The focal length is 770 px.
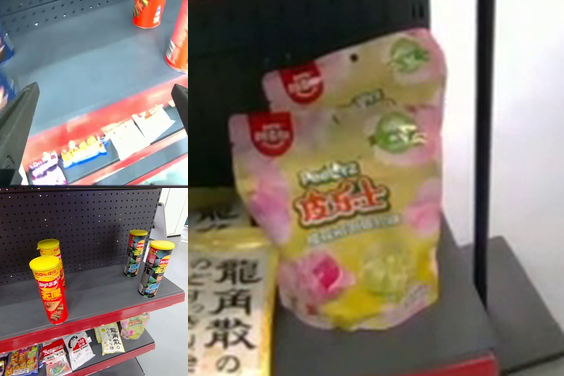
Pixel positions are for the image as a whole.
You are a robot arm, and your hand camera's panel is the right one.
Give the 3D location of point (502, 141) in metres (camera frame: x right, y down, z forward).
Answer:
(0.276, -0.098, 1.658)

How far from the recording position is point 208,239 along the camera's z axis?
2.498ft

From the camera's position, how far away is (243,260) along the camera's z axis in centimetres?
74.0

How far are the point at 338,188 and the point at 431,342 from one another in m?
0.168

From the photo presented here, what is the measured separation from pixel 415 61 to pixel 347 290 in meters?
0.213

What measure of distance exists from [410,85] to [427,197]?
0.395 feet

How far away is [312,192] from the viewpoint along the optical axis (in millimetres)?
633

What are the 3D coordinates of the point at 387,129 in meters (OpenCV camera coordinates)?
(0.011, -0.045, 0.616)

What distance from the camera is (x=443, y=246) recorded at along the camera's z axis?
75.8 centimetres

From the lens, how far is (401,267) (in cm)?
66.2

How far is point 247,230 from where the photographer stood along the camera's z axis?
77.1 cm

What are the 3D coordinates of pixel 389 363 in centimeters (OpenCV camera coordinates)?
(1.4, 15.5, 66.5)

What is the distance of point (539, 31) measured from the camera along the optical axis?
6.414ft

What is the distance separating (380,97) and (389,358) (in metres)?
0.233

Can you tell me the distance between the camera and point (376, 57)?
0.688 metres

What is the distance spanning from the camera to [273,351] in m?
0.678
